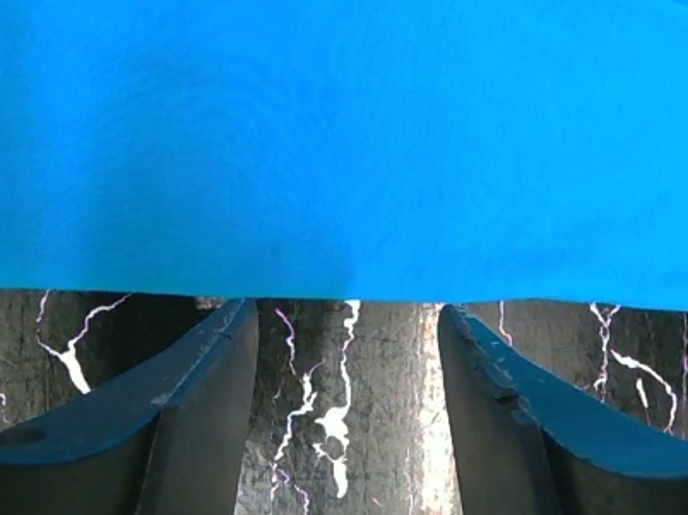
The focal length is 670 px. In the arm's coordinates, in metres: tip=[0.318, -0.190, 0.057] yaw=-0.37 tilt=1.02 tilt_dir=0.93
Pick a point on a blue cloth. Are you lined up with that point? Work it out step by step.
Blue cloth: pixel (372, 62)
Where the gripper would land if lowered vertically: (283, 320)
Error right in the image ≈ 0.023 m
Error up in the image ≈ 0.078 m
Image right, in the arm's axes = (cos(yaw), sin(yaw)) = (cos(-0.37), sin(-0.37)) = (0.932, -0.362)
Image up, in the arm's axes = (-sin(yaw), cos(yaw)) = (0.362, 0.932)
Move = error right × image right + error up × image up = 0.023 × (0.932, -0.362) + 0.078 × (0.362, 0.932) = (0.050, 0.064) m
New position = tip + move = (0.318, -0.190) + (0.050, 0.064) = (0.368, -0.126) m
Distance to move = √(0.050² + 0.064²) = 0.081 m
Lined up (within 0.02 m)? 0.081 ≥ 0.02, so no
